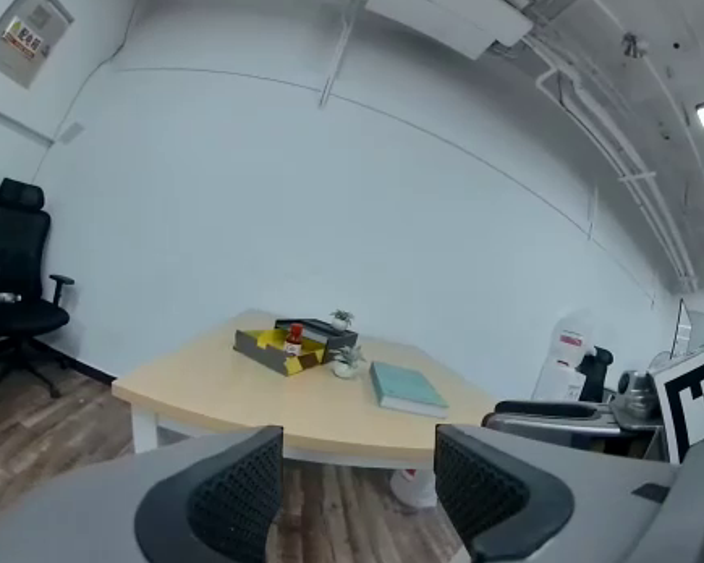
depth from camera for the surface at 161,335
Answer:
The surface at 161,335 sits about 122.8 cm away.
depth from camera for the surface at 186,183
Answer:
The surface at 186,183 sits about 124.3 cm away.
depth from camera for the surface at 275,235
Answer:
The surface at 275,235 sits about 134.1 cm away.
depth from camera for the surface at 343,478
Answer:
The surface at 343,478 sits about 110.2 cm away.
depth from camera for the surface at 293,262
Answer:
The surface at 293,262 sits about 136.0 cm away.
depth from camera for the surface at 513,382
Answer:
The surface at 513,382 sits about 167.2 cm away.
